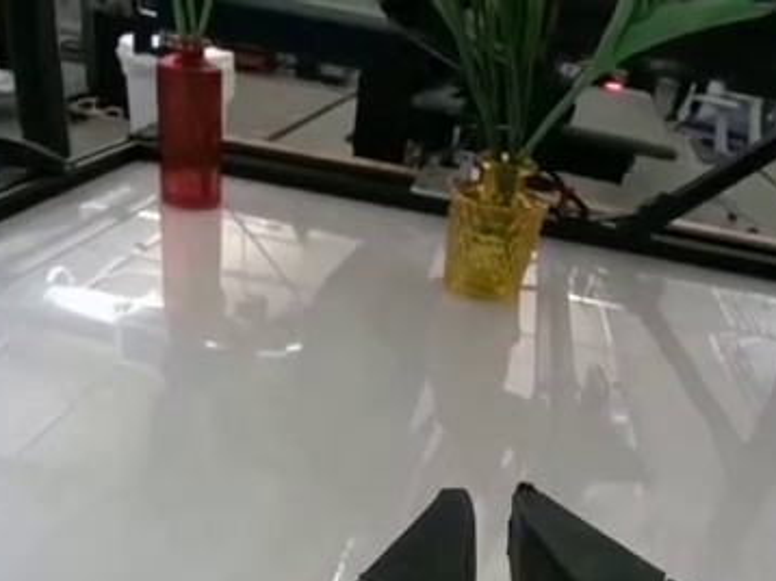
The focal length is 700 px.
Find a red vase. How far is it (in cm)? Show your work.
Location: (187, 76)
Endpoints: (158, 123), (221, 121)
Size in the image = √((221 - 158)² + (123 - 121)²) = 63 px
Physical size ≈ 5.2 cm
Distance from the camera = focal length × physical size / size in the image = 700 × 5.2 / 63 = 57.8 cm
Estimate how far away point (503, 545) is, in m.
0.308
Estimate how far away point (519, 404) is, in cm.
41.3
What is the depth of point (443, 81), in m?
0.929
